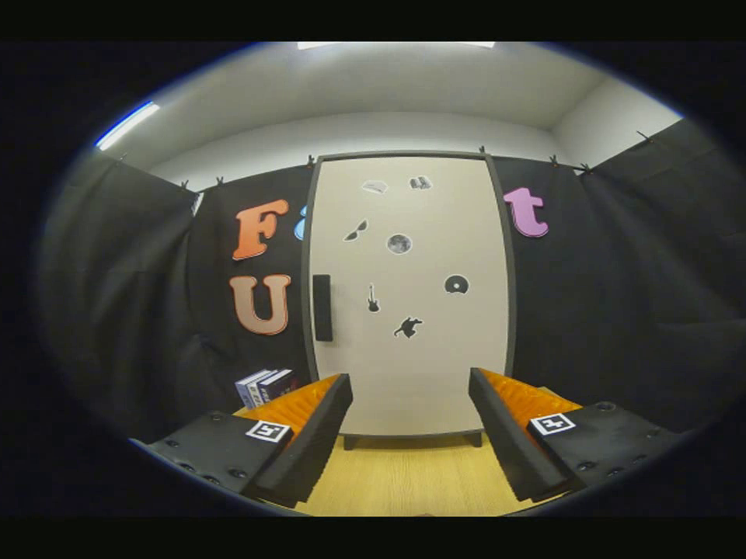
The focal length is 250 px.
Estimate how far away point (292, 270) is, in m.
1.036
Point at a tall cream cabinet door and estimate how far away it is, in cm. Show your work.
Pixel: (408, 295)
Opposite edges: (329, 295), (510, 295)
Span in the image = 510 − 329 = 181 px
Actual span ≈ 35.7 cm
Distance = focal length × actual span ÷ span in the image = 250 × 35.7 ÷ 181 = 49.3 cm
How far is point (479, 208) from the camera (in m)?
0.484
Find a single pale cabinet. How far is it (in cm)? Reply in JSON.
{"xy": [408, 365], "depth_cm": 48.1}
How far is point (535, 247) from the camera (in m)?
1.037
